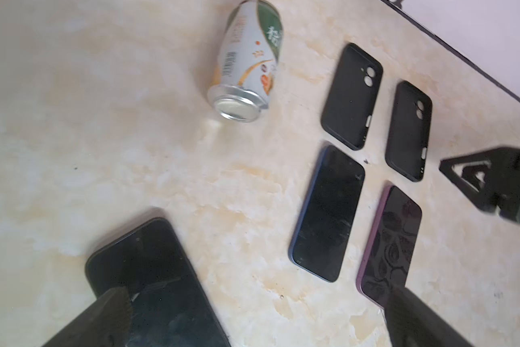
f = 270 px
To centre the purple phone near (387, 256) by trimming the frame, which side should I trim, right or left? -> left
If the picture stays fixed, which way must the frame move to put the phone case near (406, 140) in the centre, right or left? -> right
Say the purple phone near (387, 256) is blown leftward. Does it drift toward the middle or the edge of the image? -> the middle
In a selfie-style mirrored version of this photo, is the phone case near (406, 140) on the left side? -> yes
